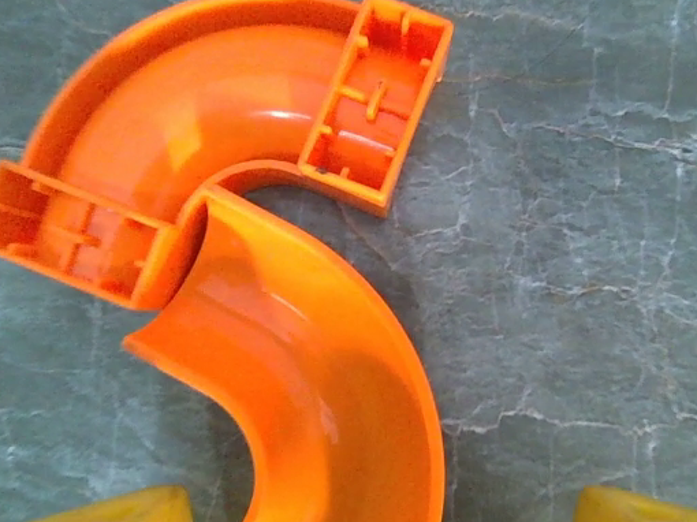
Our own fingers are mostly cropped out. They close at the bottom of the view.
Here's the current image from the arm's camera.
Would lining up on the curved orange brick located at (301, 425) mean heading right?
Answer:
No
